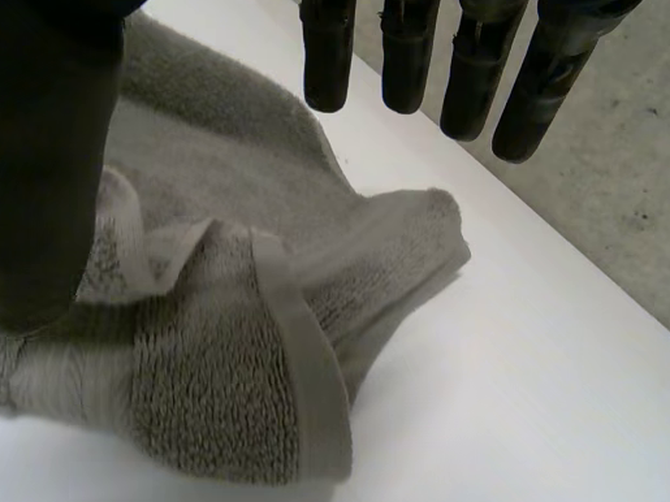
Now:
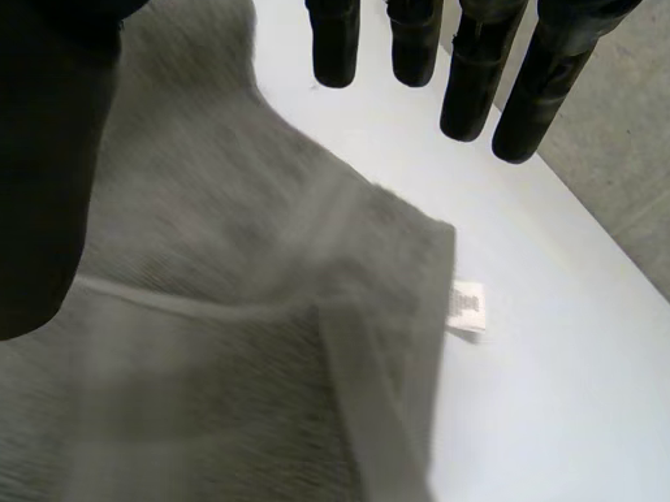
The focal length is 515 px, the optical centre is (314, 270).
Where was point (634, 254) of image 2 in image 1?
[493, 168]
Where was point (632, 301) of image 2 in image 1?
[497, 203]
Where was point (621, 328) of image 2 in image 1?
[491, 224]
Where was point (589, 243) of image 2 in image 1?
[458, 164]
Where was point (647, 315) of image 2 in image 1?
[509, 212]
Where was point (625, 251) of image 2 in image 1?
[486, 167]
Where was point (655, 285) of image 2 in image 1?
[512, 190]
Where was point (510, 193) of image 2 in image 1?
[389, 131]
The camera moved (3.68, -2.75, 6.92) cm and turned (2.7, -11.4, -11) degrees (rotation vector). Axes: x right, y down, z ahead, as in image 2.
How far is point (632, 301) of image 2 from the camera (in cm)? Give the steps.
In image 1: (497, 203)
Lens distortion: small
With the camera's turn undone = (497, 203) rotated by (-2.7, 11.4, 11) degrees = (630, 272)
Shift in y = 272 - 301 = -29 px
Pixels from centre = 272 - 270 = 2 px
Depth = (focal length * move down - pixels from centre * move ahead) / shift = (515 * (-2.75) - 2 * 6.92) / (-29) = (-1416.25 - 13.84) / (-29) = -1430.09 / (-29) = 49.3 cm
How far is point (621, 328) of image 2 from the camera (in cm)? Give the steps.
In image 1: (491, 224)
Lens distortion: small
With the camera's turn undone = (491, 224) rotated by (-2.7, 11.4, 11) degrees = (619, 293)
Shift in y = 293 - 328 = -35 px
Pixels from centre = 293 - 270 = 23 px
Depth = (focal length * move down - pixels from centre * move ahead) / shift = (515 * (-2.75) - 23 * 6.92) / (-35) = (-1416.25 - 159.16) / (-35) = -1575.41 / (-35) = 45.0 cm
